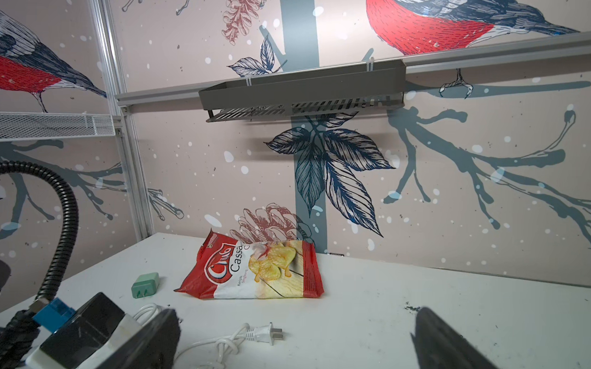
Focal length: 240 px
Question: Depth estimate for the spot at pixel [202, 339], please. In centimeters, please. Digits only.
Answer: 39.2

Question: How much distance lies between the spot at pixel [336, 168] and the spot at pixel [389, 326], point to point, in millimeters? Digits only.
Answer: 336

